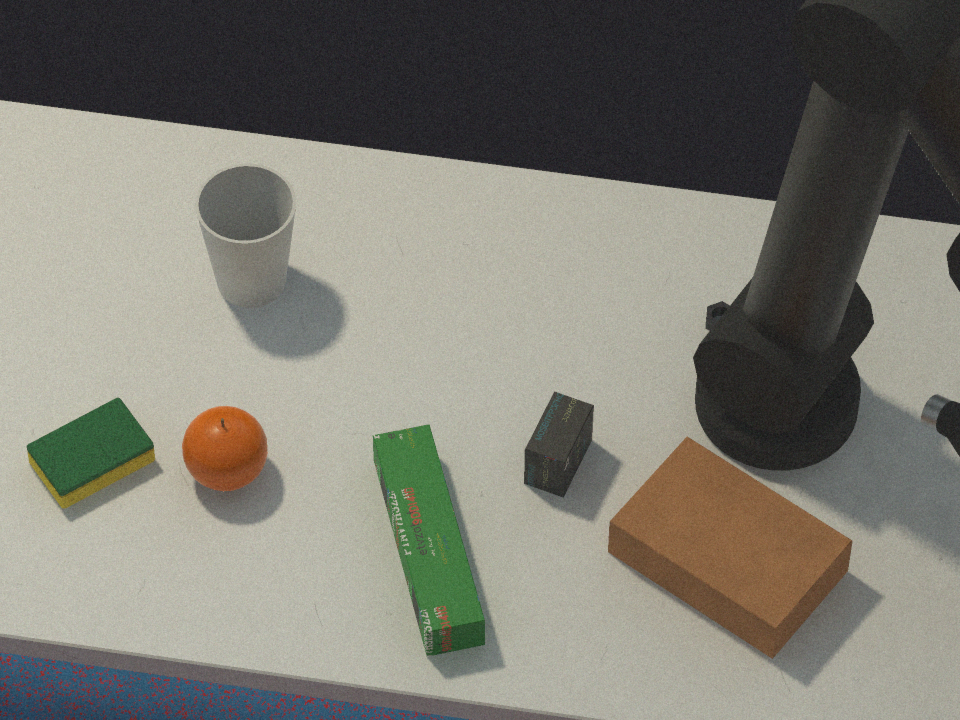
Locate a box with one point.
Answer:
(558, 444)

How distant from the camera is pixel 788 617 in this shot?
3244mm

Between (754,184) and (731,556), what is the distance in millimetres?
728

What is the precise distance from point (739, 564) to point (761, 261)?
25.7cm

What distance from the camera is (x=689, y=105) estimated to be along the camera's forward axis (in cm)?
382.8

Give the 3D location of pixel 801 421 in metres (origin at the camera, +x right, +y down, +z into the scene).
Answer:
(0.278, 0.053, 3.370)

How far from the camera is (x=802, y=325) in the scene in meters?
3.244

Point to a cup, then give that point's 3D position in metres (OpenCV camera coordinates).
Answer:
[247,231], at (-0.209, -0.115, 3.493)

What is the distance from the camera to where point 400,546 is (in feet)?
10.850

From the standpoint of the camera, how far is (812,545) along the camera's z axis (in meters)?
3.279

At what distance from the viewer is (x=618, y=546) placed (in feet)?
10.869

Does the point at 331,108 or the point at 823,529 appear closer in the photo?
the point at 823,529

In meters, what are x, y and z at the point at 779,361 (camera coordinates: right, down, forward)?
(0.252, 0.001, 3.270)

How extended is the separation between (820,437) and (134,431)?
59.4 cm

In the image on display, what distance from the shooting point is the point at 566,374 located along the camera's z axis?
135.47 inches

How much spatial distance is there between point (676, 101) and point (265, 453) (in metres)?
0.698

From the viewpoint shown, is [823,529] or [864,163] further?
[823,529]

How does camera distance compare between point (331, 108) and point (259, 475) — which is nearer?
point (259, 475)

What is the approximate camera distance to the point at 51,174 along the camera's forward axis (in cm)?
356.9
